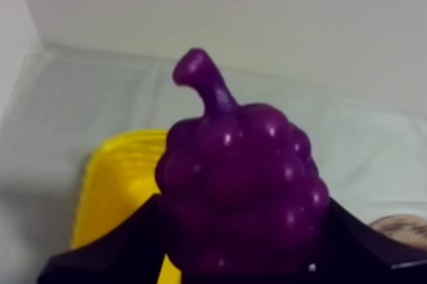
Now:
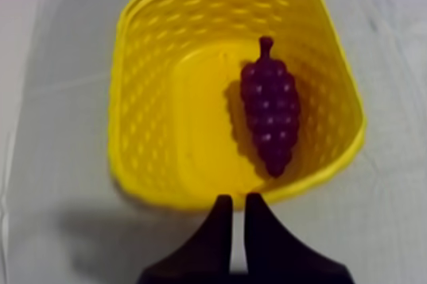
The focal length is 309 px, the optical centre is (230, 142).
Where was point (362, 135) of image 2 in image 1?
out of view
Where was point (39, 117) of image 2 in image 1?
[3, 180]
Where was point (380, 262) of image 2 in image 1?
out of view
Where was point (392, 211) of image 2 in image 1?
out of view
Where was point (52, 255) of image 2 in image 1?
out of view
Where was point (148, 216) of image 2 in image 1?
out of view
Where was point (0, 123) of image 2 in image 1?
out of view
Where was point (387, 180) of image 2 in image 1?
out of view
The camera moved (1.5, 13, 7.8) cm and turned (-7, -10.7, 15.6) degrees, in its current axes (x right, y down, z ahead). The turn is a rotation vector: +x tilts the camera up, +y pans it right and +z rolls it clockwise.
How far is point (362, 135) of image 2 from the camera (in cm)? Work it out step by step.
Same point in image 1: out of view, so can't triangulate
Estimated depth ≈ 20.2 cm
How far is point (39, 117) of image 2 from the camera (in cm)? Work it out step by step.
Same point in image 1: (3, 180)
Lens distortion: too large to triangulate
Estimated depth ≈ 37.7 cm
